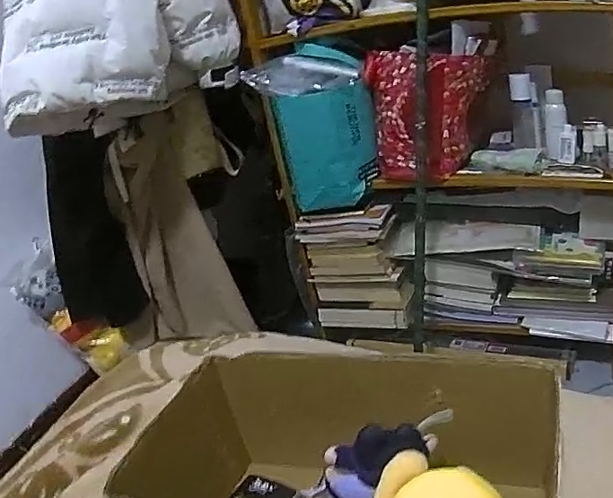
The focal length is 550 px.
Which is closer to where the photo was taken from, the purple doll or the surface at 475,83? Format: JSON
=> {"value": "purple doll"}
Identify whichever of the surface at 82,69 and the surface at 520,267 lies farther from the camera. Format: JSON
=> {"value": "surface at 520,267"}
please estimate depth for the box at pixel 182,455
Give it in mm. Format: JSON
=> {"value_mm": 357}
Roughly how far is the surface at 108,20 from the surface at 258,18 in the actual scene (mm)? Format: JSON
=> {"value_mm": 327}
